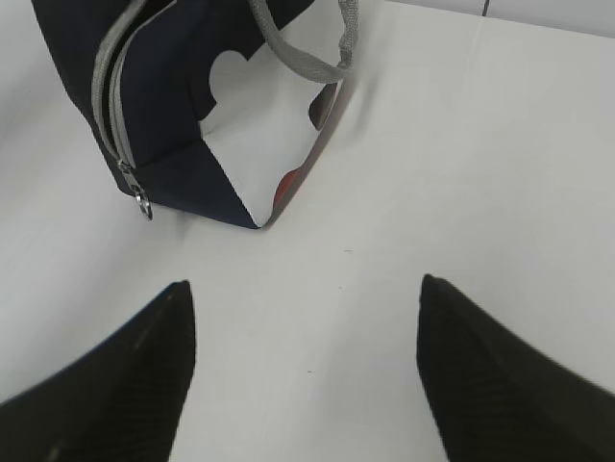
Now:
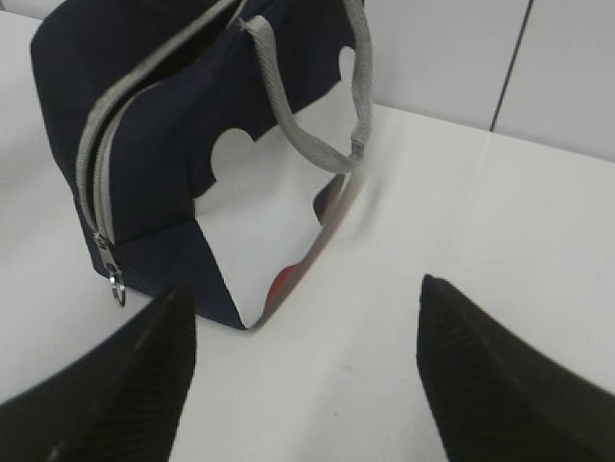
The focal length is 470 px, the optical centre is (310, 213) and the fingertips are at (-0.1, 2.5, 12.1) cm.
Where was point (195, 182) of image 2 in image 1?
[198, 106]
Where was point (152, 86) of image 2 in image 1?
[148, 21]
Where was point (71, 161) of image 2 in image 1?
[86, 100]
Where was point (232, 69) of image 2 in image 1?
out of view
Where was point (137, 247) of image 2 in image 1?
[156, 168]
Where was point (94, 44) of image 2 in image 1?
out of view
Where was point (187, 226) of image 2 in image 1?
[196, 146]
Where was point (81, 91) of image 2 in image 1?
[85, 34]
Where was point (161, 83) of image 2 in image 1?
[156, 17]
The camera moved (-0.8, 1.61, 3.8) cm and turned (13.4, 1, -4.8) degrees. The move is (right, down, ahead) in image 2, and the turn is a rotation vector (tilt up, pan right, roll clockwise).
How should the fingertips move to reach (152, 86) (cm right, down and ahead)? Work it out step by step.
In image 1: (148, 21)
Lens distortion: small
Without the rotation = (148, 21) rotated by (-13.4, -1, 4.8) degrees = (161, 127)
Shift in y = 127 - 86 = 41 px
Pixels from centre = 127 - 213 = -86 px
Depth = (focal length * move down - pixels from centre * move ahead) / shift = (470 * 1.61 - (-86) * 3.8) / 41 = (756.7 - (-326.8)) / 41 = 1083.5 / 41 = 26.4 cm
Right of the camera = (x - centre x) * depth / focal length = (152 - 310) * 26.4 / 470 = -8.9 cm
Down from the camera = (y - centre y) * depth / focal length = (86 - 213) * 26.4 / 470 = -7.1 cm
Offset = (right, down, depth) - fingertips = (-8.9, -7.1, 26.4) - (-0.1, 2.5, 12.1) = (-8.8, -9.6, 14.3) cm
Between the fingers? no
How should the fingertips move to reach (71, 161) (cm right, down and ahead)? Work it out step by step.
In image 1: (86, 100)
Lens distortion: small, but the shift is too small to rely on once the turn is undone
Estimated depth: about 26.9 cm
Right of the camera: about -13.5 cm
Down from the camera: about -3.0 cm
Offset = (right, down, depth) - fingertips = (-13.5, -3.0, 26.9) - (-0.1, 2.5, 12.1) = (-13.4, -5.5, 14.8) cm
Between the fingers? no
